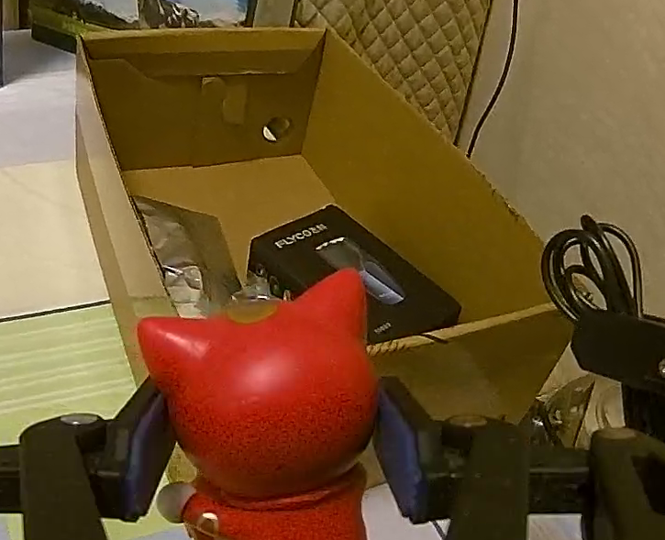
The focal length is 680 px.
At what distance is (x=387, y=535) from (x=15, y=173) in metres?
0.408

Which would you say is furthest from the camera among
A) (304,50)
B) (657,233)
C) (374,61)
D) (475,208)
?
(374,61)

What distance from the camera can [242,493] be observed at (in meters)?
0.132

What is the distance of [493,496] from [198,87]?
500 mm

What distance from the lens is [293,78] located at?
56.8 cm

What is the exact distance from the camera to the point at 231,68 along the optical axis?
1.749ft

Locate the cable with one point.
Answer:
(592,268)

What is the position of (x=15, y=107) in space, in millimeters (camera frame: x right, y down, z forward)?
(-305, -155, 596)

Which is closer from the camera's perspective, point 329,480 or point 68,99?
point 329,480

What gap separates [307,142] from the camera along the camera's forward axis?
61.9cm

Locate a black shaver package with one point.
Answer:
(356, 258)

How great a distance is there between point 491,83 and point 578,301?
2.929ft

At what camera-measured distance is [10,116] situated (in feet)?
1.917

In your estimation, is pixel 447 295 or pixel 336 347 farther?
pixel 447 295

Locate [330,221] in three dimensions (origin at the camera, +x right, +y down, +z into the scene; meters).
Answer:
(-0.001, -0.035, 0.490)

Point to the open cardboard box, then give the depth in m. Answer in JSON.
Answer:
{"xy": [479, 203], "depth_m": 0.418}

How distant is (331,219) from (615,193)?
553 millimetres

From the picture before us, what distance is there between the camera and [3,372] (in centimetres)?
38.3

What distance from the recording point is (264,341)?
132mm

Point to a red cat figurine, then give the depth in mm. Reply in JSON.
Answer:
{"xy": [268, 424], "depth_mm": 125}

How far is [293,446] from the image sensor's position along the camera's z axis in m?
0.126

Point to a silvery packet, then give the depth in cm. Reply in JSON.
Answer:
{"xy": [185, 247], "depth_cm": 42.2}
